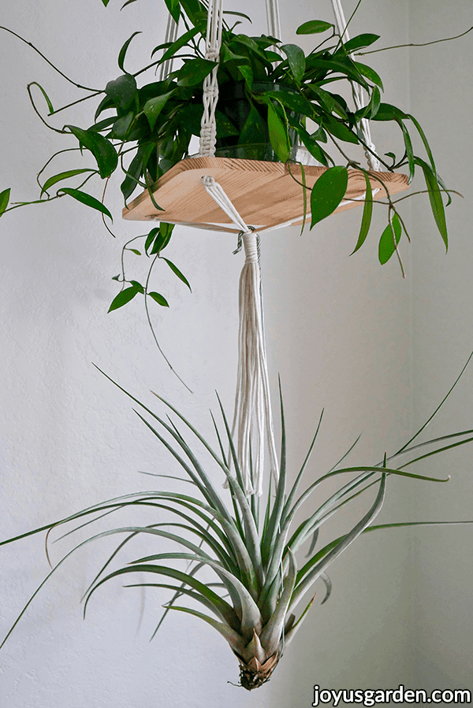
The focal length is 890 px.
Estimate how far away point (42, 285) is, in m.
1.17
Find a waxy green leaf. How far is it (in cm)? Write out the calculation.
Pixel: (434, 199)
Opposite edges: (419, 157), (448, 247)
Size in the image = √((448 − 419)² + (247 − 157)²) = 95 px
Physical size ≈ 8.5 cm
Distance from the camera = focal length × physical size / size in the image = 890 × 8.5 / 95 = 79.6 cm
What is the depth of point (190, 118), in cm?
83.0
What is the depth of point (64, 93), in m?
1.18
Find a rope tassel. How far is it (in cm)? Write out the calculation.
Pixel: (249, 360)
Opposite edges: (221, 185), (258, 494)
Size in the image = √((258 − 221)² + (494 − 185)²) = 311 px
Physical size ≈ 32.4 cm
Distance from the camera = focal length × physical size / size in the image = 890 × 32.4 / 311 = 92.7 cm
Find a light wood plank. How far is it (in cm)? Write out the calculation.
Pixel: (246, 193)
Opposite edges: (123, 212), (407, 183)
Size in the image = √((407 − 123)² + (212 − 183)²) = 285 px
Physical size ≈ 27.5 cm
Distance from the camera = focal length × physical size / size in the image = 890 × 27.5 / 285 = 85.9 cm
